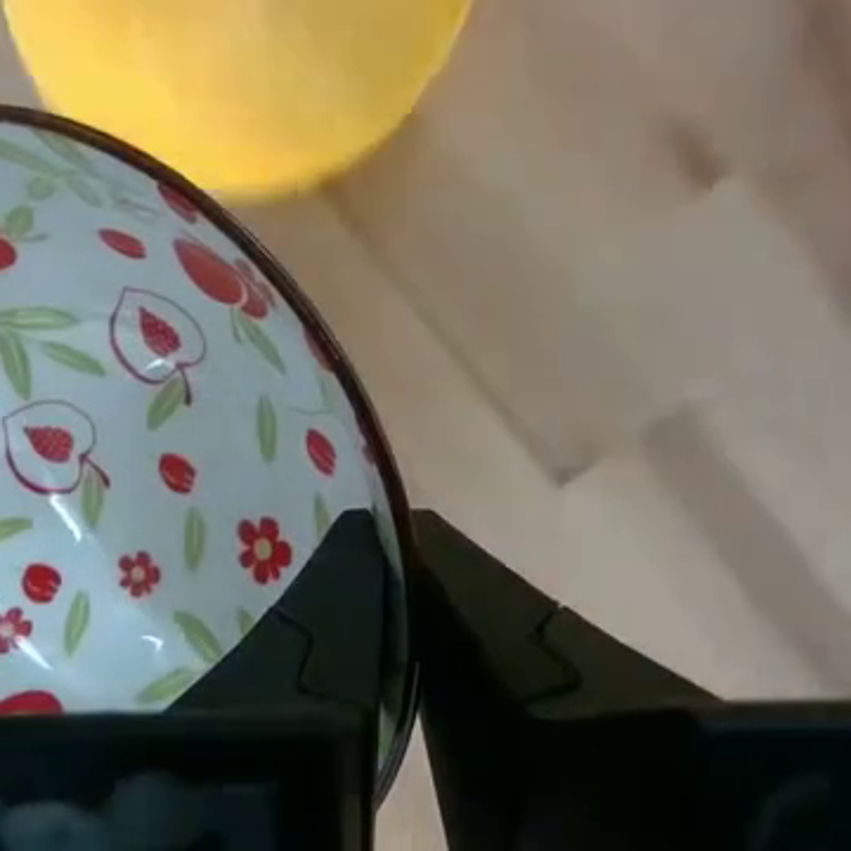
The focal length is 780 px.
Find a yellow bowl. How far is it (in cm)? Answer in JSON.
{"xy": [258, 91], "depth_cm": 22.4}
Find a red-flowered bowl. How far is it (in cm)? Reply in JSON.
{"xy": [48, 447], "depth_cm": 15.4}
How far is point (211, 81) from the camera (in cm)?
22.6
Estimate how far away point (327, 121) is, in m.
0.22
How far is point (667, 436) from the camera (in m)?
0.22
